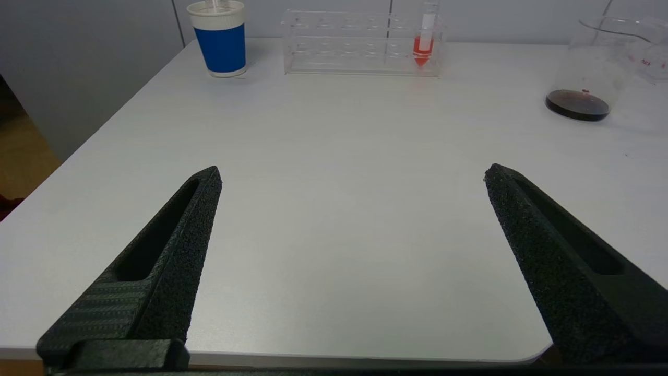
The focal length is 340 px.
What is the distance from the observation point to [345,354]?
207 mm

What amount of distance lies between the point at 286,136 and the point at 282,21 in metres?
0.36

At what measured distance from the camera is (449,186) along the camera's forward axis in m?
0.33

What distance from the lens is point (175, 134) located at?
1.273ft

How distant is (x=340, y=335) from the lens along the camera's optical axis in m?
0.22

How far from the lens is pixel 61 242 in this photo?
0.27 meters

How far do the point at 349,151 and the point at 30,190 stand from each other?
1.63 meters

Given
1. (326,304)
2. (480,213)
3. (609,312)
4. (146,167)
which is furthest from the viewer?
(146,167)

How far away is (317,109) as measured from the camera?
1.435 feet

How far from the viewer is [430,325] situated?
0.22m

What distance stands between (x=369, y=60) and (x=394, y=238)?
356 millimetres

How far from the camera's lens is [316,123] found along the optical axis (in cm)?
41.0

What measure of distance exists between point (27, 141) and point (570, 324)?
220.8 cm

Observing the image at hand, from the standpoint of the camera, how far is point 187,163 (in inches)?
13.74

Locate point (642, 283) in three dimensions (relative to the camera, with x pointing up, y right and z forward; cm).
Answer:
(-2.1, 6.7, 7.2)

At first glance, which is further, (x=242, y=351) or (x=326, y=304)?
(x=326, y=304)

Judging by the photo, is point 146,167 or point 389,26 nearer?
point 146,167

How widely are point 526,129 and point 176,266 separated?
43.5 cm

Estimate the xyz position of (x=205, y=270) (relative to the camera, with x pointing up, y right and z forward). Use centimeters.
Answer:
(-6.4, -9.3, 25.1)

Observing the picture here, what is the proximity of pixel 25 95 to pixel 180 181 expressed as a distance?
78.9 cm

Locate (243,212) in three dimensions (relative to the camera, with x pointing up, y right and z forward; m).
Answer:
(-0.024, -0.076, 0.297)

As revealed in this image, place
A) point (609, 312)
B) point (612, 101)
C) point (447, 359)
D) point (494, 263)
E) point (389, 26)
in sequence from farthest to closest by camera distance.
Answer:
point (389, 26) > point (612, 101) > point (494, 263) > point (447, 359) > point (609, 312)

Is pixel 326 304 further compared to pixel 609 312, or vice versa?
pixel 326 304
